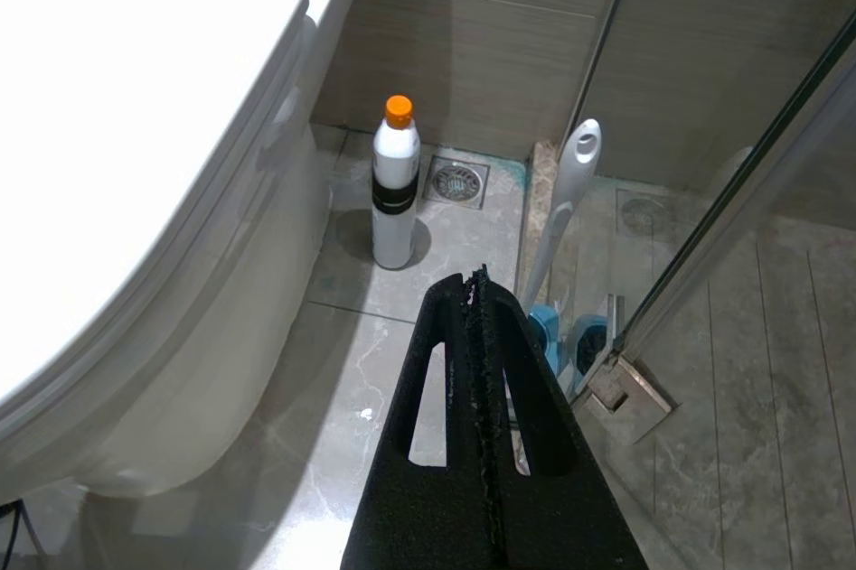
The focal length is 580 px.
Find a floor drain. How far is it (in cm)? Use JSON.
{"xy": [458, 176], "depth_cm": 95.8}
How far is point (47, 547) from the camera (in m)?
0.68
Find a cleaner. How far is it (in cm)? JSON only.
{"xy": [398, 140], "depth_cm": 68.0}
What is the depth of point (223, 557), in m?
0.67
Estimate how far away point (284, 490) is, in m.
0.71
